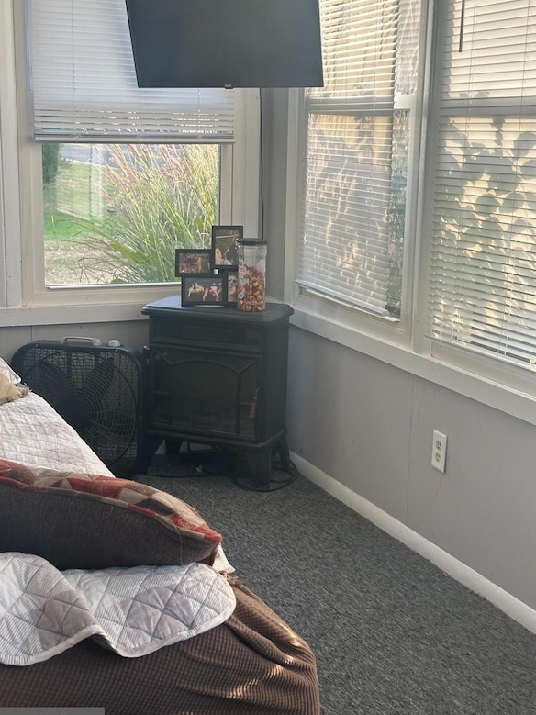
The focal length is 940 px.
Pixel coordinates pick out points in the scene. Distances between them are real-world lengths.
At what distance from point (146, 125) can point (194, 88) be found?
0.85 ft

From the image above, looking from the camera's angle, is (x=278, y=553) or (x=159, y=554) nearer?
(x=159, y=554)

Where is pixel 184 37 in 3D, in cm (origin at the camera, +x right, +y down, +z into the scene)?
(-31, -120, 351)

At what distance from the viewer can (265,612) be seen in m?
1.59

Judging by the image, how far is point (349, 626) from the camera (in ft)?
8.89

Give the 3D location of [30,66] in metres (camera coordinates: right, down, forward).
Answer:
(-0.92, -1.13, 3.63)

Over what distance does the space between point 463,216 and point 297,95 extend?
1.23 m

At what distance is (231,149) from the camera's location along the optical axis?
4.04m

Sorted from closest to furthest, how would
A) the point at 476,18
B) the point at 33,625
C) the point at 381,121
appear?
1. the point at 33,625
2. the point at 476,18
3. the point at 381,121

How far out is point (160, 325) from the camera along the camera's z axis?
3.77 m

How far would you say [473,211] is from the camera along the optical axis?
2850 millimetres

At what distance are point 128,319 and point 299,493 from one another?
1.04m

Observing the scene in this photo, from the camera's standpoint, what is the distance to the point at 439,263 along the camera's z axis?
3.04m

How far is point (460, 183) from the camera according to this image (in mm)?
2901

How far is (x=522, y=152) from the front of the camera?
263cm

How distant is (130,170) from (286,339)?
973mm

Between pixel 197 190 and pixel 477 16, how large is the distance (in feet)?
5.32

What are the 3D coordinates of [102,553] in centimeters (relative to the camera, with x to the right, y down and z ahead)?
(-27, 31, 151)

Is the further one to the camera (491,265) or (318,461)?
(318,461)

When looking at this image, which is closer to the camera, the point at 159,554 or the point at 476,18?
the point at 159,554

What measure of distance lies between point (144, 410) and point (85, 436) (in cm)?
26

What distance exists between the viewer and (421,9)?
302cm

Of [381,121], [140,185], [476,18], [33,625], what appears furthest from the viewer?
[140,185]
